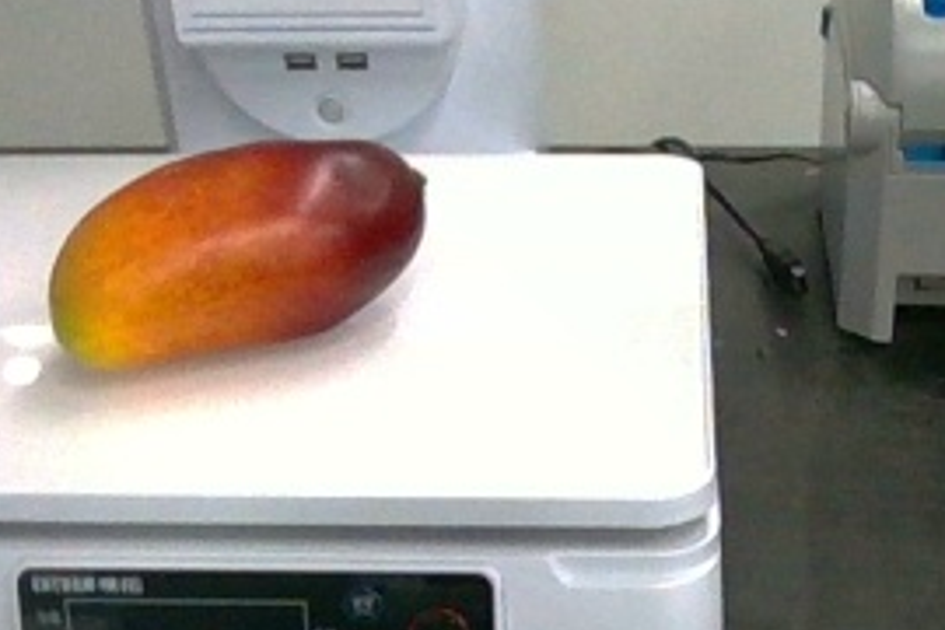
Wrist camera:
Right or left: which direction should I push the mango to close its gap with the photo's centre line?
right
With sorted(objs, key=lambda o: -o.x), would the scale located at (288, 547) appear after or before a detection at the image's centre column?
after
